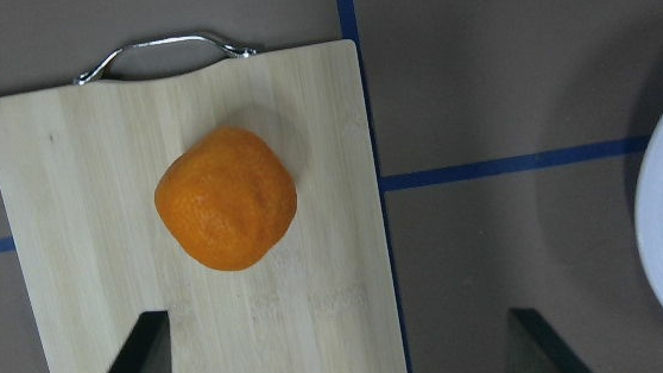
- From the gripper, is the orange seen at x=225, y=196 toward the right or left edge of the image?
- left
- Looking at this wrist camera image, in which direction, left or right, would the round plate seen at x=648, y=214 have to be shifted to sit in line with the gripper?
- left
